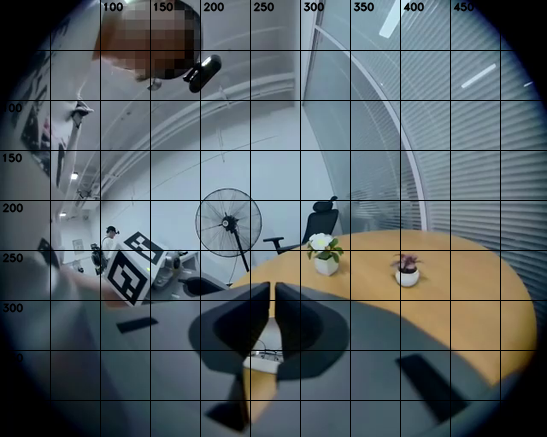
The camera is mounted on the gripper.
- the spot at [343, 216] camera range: 1.46 meters
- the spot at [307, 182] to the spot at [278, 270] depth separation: 1.14 meters
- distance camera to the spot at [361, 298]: 0.26 meters
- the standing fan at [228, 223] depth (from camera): 1.41 meters
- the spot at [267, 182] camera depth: 1.80 meters
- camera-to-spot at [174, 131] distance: 1.53 meters
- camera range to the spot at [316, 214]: 1.47 meters
